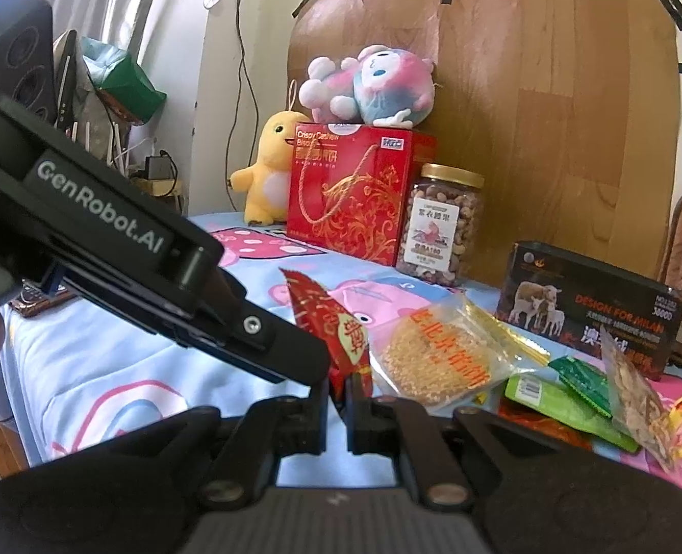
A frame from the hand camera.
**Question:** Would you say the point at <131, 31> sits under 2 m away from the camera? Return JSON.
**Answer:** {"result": true}

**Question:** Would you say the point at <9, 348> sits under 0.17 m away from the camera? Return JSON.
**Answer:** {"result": false}

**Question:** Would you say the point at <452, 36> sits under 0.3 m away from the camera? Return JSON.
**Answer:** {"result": false}

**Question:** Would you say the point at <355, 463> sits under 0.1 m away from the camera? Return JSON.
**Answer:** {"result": false}

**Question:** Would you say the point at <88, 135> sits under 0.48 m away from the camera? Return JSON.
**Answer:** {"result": false}

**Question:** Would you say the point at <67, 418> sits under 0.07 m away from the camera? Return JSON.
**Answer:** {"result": false}

